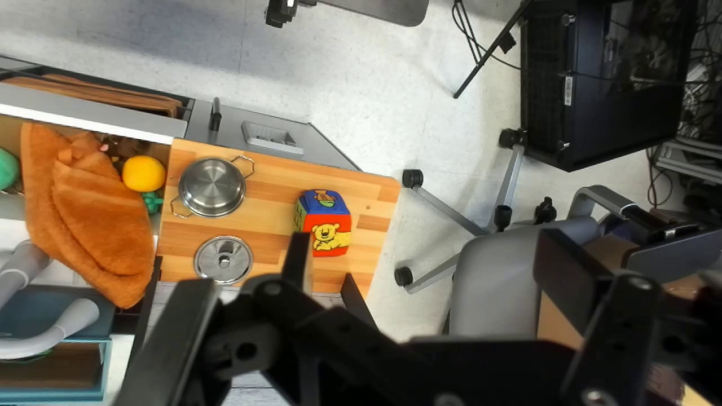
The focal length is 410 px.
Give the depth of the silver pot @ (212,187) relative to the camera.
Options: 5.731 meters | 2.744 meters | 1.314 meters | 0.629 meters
0.629 meters
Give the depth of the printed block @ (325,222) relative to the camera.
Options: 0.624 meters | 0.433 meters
0.624 meters
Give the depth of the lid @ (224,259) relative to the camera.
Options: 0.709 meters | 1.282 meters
0.709 meters
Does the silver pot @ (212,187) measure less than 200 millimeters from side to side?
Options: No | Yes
Yes
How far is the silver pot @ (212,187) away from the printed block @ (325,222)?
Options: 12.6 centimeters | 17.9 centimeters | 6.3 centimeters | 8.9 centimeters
17.9 centimeters
